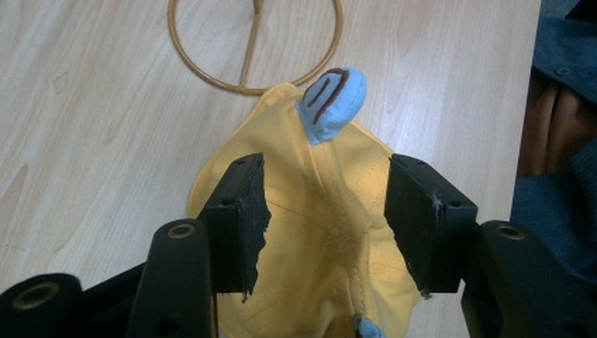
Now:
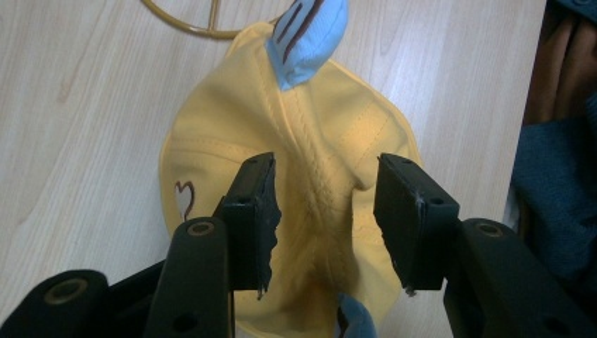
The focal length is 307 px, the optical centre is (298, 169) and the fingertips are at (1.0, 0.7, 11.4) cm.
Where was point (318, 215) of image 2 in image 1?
[340, 247]
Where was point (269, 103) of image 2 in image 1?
[301, 154]
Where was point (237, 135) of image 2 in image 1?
[268, 179]
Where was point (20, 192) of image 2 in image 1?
[61, 221]
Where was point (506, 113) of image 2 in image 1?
[500, 166]
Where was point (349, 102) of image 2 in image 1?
[363, 154]
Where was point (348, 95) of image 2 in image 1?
[362, 147]
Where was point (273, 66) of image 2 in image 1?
[304, 125]
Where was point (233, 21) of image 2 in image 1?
[260, 80]
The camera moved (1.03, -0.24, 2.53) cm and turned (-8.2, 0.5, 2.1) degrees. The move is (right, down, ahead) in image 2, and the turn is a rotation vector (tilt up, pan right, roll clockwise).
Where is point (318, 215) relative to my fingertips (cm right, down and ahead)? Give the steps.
Same point in image 1: (340, 247)
Lens distortion: small
With the camera's turn undone = (340, 247) rotated by (8.2, -0.5, -2.1) degrees = (338, 200)
Parallax in x = 338 - 318 = 20 px
Pixels from centre = 338 - 298 = 40 px
Depth = (focal length · move right - pixels from centre · move ahead) / parallax = (307 · 1.03 - 40 · 2.53) / 20 = (316.21 - 101.2) / 20 = 215.01 / 20 = 10.8 cm
Right of the camera = (x - centre x) · depth / focal length = (318 - 298) · 10.8 / 307 = 0.7 cm
Down from the camera = (y - centre y) · depth / focal length = (215 - 169) · 10.8 / 307 = 1.6 cm
From the fingertips = (right, down, depth) - fingertips = (0.7, 1.6, 10.8) - (1.0, 0.7, 11.4) = (-0.3, 0.9, -0.6) cm
Is that point where the fingertips would close? yes
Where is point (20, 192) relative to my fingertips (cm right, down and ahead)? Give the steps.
Same point in image 1: (61, 221)
Lens distortion: small
With the camera's turn undone = (61, 221) rotated by (8.2, -0.5, -2.1) degrees = (62, 185)
Parallax in x = 62 - 20 = 42 px
Pixels from centre = 62 - 298 = -236 px
Depth = (focal length · move right - pixels from centre · move ahead) / parallax = (307 · 1.03 - (-236) · 2.53) / 42 = (316.21 - (-597.08)) / 42 = 913.29 / 42 = 21.7 cm
Right of the camera ≈ -19.9 cm
Down from the camera ≈ 1.6 cm
From the fingertips = (right, down, depth) - fingertips = (-19.9, 1.6, 21.7) - (1.0, 0.7, 11.4) = (-20.9, 0.9, 10.3) cm
Is that point where the fingertips would close? no
